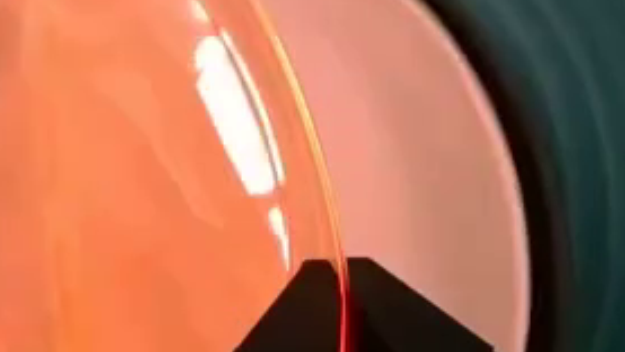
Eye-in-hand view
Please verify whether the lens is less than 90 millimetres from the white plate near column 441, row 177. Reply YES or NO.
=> NO
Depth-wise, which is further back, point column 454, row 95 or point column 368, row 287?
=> point column 454, row 95
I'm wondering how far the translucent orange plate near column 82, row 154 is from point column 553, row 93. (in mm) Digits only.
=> 101
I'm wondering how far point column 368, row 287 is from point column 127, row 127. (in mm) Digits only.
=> 67
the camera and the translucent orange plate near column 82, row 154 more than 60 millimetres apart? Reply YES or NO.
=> YES
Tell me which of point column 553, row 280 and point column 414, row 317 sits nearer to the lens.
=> point column 414, row 317
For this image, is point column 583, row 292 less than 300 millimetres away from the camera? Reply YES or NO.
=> YES
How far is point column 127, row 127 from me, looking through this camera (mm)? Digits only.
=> 140
